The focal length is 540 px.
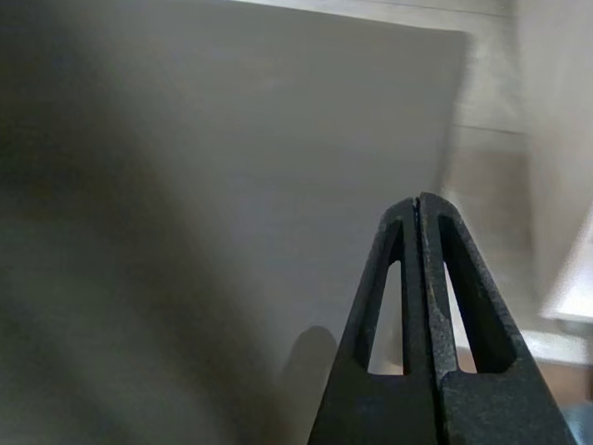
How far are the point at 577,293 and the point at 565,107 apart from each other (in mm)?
296

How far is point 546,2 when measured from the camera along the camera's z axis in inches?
42.95

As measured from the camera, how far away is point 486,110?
1.296 metres

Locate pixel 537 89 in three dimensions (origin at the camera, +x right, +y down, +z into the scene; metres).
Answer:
(0.495, -0.274, 1.038)

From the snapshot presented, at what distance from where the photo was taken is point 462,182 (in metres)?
1.127

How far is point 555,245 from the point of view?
2.457 feet

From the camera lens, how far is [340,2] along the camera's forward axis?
5.619 feet

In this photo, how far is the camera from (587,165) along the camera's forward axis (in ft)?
2.156

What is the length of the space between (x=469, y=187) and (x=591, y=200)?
50.0 centimetres

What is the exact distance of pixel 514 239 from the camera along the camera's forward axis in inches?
39.68

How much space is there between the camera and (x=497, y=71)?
4.643ft

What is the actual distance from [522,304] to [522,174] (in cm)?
35.8

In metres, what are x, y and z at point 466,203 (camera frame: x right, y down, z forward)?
(0.359, -0.041, 1.085)

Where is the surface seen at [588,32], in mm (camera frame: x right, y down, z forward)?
(428, -279, 730)

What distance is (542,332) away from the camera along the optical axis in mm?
864
